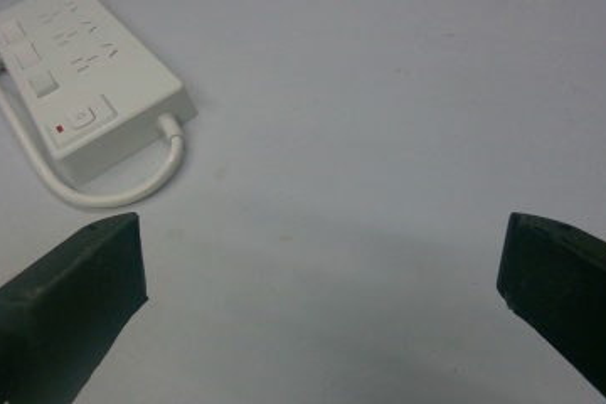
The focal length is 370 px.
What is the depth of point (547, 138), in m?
0.196
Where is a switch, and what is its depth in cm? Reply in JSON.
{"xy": [24, 51], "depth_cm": 27.0}
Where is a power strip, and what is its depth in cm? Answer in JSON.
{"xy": [98, 88], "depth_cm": 23.2}
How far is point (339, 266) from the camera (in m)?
0.171
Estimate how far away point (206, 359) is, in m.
0.156
